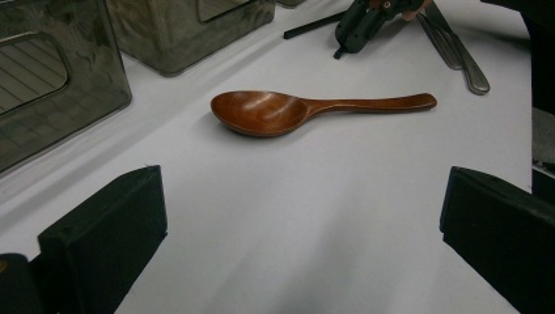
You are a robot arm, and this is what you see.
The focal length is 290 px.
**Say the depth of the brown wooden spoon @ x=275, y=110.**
approximately 20.1 cm

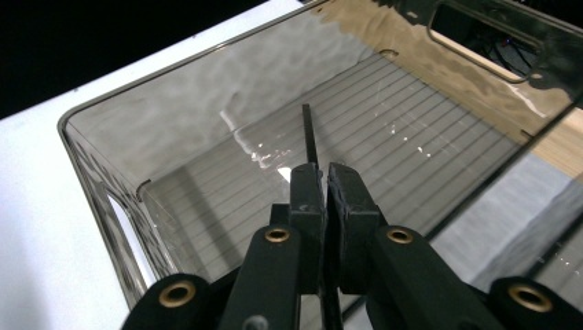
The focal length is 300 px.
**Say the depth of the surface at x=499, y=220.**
approximately 18.5 cm

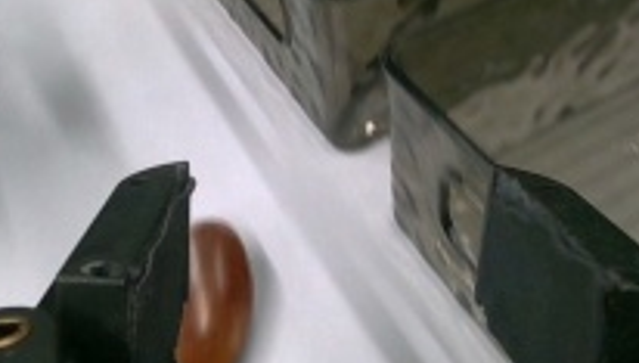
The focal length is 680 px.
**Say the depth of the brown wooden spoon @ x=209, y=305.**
approximately 21.1 cm

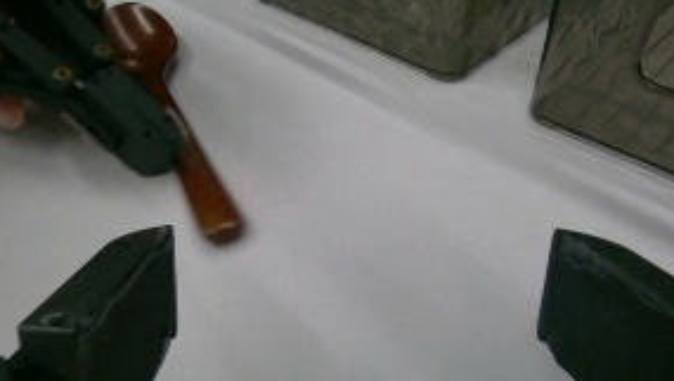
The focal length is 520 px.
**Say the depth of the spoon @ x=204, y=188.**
approximately 19.0 cm

